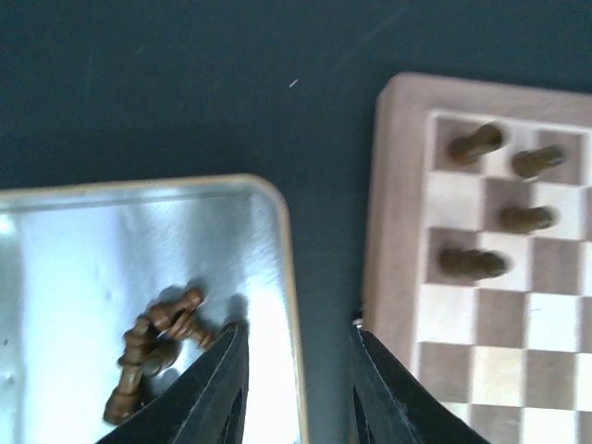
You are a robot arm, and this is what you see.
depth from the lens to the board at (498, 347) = 19 cm
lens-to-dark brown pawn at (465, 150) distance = 19 cm
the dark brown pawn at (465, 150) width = 1 cm
